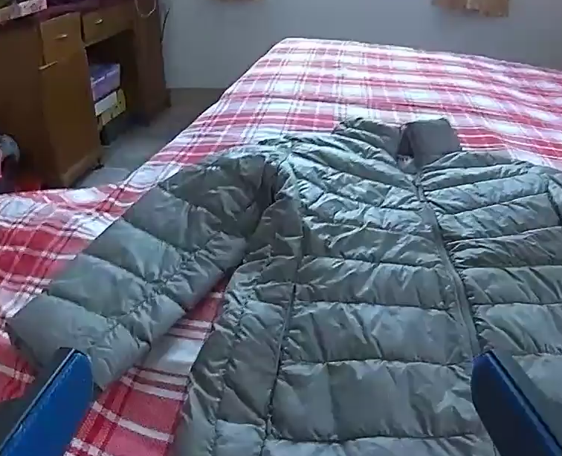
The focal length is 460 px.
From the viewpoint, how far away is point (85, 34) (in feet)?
5.660

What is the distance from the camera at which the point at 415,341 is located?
1.240 ft

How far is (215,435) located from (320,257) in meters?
0.213

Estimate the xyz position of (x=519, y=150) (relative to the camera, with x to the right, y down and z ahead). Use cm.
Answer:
(45.0, -14.4, 76.8)

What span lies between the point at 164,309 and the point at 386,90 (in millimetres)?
838

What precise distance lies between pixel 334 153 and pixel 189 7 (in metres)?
2.122

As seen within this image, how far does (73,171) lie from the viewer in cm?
181.1

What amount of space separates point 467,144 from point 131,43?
1.918 metres

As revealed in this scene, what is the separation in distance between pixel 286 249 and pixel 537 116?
0.830 meters

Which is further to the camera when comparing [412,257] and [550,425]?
[412,257]

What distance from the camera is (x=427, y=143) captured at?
27.15 inches

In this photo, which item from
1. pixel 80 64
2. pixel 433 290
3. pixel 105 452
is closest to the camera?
pixel 105 452

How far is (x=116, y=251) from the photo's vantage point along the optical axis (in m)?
0.470

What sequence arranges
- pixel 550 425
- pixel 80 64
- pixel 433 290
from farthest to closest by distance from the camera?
pixel 80 64, pixel 433 290, pixel 550 425

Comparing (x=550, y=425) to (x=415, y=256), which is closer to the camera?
(x=550, y=425)

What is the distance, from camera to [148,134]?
89.08 inches

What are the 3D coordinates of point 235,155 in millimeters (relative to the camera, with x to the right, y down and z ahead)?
(-60, -95, 597)

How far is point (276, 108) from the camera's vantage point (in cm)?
92.0

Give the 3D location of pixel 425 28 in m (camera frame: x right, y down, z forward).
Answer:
(0.768, -1.053, 2.172)

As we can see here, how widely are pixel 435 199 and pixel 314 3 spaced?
6.584 feet

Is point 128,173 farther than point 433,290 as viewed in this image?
Yes

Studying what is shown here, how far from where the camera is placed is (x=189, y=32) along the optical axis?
2410 millimetres

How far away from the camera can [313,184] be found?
556 millimetres
